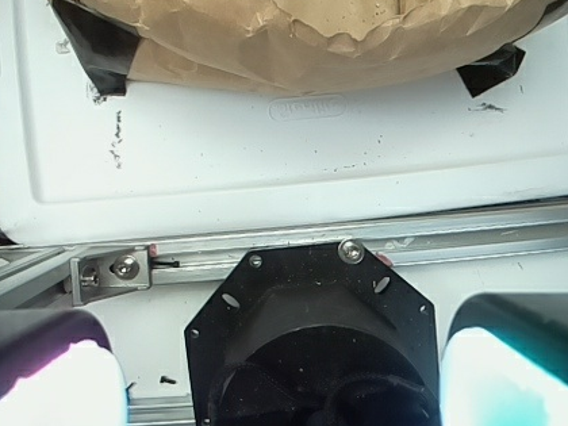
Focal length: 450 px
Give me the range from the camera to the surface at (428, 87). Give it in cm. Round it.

30 cm

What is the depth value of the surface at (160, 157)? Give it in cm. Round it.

30 cm

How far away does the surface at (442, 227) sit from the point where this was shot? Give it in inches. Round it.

12 in

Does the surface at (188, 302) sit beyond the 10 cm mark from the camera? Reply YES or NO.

YES

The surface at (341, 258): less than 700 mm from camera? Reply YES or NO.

YES

